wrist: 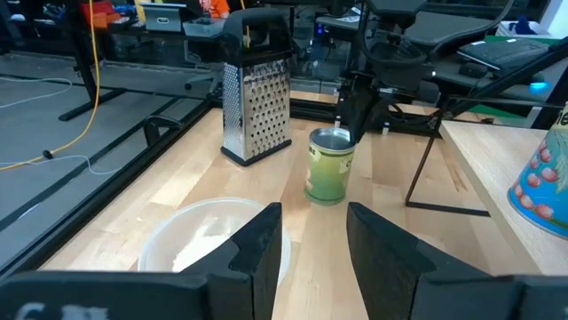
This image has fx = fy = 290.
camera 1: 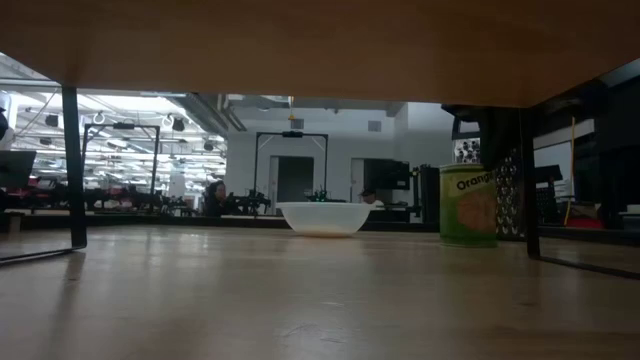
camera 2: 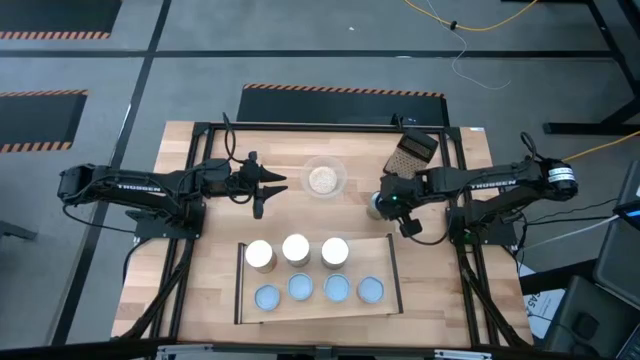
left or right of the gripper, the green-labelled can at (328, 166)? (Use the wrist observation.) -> Right
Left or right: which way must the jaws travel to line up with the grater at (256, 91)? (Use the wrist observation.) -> Left
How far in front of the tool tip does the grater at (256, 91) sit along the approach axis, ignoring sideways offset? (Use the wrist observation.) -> About 0.382 m
